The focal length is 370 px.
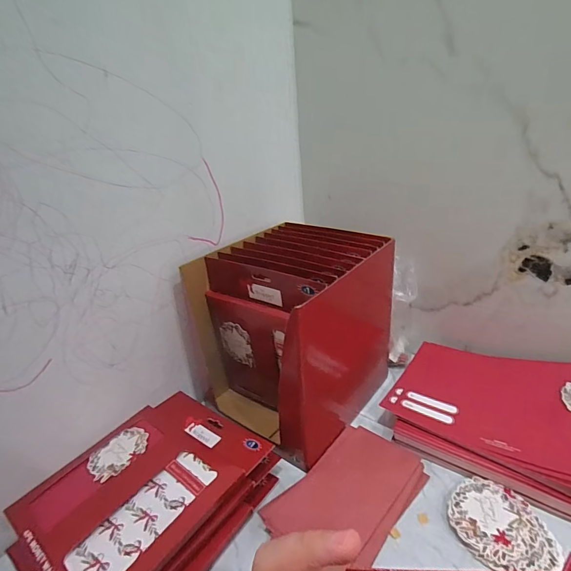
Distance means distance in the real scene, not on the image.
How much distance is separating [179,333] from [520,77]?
543 millimetres

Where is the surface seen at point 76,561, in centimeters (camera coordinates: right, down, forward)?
(-19.4, 25.6, 34.5)

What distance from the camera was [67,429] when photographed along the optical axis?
17.52 inches

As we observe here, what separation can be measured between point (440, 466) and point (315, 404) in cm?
18.4

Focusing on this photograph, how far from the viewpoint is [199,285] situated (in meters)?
0.517

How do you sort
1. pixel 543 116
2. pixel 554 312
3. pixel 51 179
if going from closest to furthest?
pixel 51 179, pixel 543 116, pixel 554 312

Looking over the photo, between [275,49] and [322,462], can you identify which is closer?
[322,462]

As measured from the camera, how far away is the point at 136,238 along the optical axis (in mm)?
468

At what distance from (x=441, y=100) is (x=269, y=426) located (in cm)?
50.2

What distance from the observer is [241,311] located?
1.818 feet

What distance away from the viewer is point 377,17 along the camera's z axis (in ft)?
1.659

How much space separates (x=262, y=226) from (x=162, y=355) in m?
0.260

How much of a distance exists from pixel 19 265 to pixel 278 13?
507 millimetres

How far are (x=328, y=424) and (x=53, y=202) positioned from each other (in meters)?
0.436

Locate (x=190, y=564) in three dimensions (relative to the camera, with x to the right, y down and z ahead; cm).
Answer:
(-9.3, 27.3, 36.4)

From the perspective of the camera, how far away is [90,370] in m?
0.453

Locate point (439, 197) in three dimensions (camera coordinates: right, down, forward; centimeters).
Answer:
(22.2, -12.7, 53.7)

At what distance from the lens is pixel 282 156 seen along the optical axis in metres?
0.633

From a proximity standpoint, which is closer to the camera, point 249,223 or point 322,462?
point 322,462

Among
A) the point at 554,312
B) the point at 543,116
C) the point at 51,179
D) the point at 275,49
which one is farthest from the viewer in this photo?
the point at 275,49

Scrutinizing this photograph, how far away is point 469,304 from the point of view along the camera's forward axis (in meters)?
0.575

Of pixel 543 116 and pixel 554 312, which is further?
pixel 554 312

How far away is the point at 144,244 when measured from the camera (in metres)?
0.478
